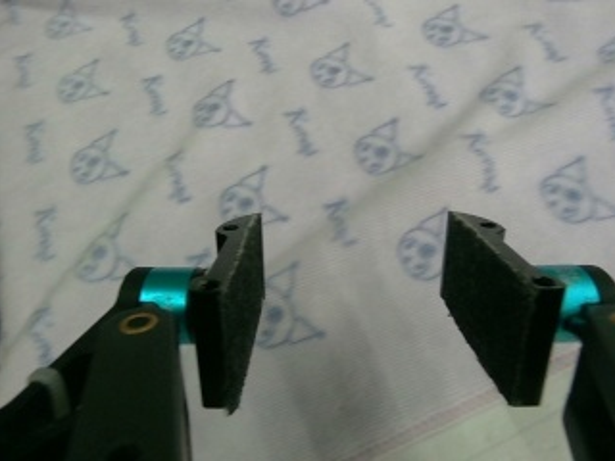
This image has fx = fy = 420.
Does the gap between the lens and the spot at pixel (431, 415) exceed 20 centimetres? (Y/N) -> N
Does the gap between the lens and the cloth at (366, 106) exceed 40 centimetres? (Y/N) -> N
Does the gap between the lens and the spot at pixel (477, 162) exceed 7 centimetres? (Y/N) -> Y
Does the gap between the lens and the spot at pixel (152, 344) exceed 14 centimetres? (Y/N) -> N
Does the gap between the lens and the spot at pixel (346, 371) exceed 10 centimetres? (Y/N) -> Y
